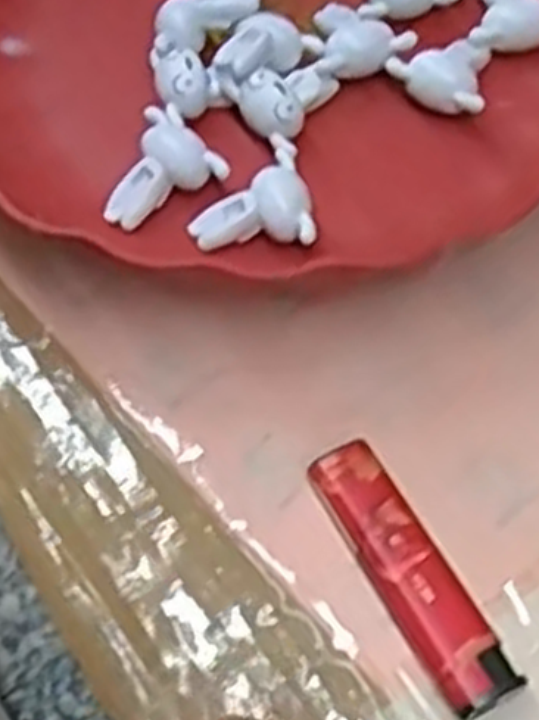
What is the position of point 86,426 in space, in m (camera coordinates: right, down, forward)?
(-0.051, 0.018, 0.323)

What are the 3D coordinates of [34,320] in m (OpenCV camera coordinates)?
(-0.070, -0.012, 0.340)

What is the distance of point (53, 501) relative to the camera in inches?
12.35

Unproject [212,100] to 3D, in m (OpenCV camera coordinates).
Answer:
(-0.019, -0.085, 0.371)

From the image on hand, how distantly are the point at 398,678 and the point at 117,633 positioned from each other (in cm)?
7.2

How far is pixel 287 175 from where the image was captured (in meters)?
0.35

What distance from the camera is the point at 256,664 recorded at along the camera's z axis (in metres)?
0.29

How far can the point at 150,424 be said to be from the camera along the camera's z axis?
32.2cm

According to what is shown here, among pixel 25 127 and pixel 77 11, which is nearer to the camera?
pixel 25 127

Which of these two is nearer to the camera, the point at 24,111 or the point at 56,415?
the point at 56,415

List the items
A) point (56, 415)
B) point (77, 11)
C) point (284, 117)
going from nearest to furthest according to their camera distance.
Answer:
point (56, 415) < point (284, 117) < point (77, 11)

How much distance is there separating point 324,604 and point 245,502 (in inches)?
1.39

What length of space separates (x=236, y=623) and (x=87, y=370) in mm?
85

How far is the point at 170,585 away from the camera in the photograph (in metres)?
0.30

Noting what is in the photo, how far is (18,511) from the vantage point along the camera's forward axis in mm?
316

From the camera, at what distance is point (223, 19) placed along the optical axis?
37.7 cm

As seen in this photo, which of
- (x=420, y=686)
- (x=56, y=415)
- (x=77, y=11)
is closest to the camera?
(x=420, y=686)

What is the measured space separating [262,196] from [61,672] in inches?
5.70

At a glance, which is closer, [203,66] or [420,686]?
[420,686]

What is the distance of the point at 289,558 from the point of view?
0.997 ft

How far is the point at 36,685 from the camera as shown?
300 millimetres

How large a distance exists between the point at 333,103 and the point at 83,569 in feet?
0.56

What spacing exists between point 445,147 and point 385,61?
35mm
